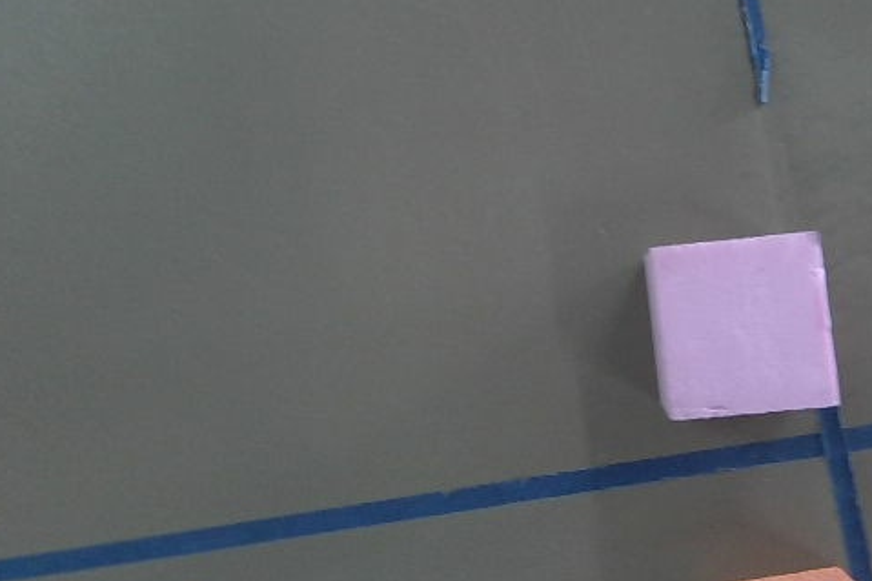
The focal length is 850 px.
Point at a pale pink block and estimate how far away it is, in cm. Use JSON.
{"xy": [740, 317], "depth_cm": 30.1}
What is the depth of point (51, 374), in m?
0.374
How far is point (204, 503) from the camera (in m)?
0.366
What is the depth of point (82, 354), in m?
0.374
